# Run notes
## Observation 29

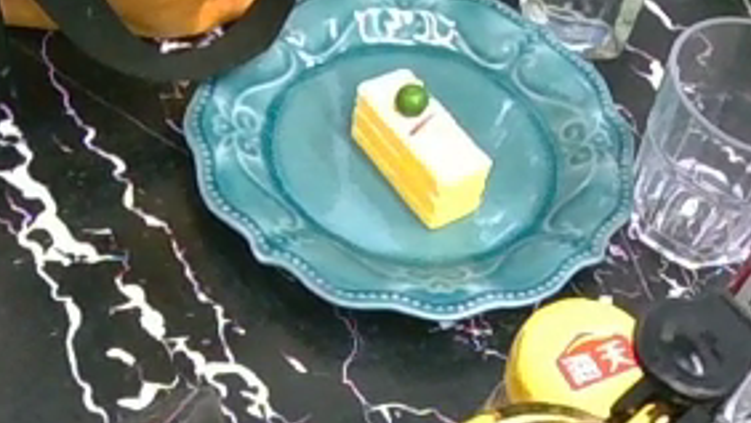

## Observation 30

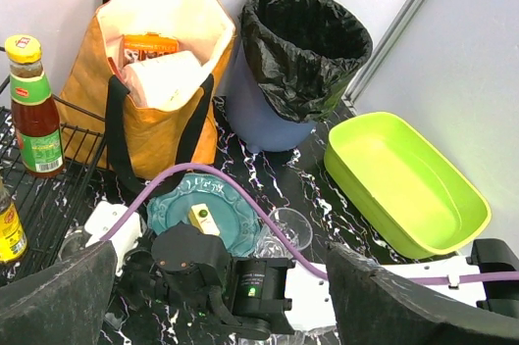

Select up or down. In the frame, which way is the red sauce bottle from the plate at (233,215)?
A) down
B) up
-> B
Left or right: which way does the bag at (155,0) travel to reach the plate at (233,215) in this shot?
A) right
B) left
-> A
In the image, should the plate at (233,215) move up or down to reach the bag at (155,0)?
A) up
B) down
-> A
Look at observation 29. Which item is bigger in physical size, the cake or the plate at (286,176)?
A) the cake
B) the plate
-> B
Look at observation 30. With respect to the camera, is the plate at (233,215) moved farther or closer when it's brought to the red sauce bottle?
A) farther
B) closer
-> B
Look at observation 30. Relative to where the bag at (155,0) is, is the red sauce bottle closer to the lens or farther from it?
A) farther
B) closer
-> B
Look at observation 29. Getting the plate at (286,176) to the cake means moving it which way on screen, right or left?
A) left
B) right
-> B
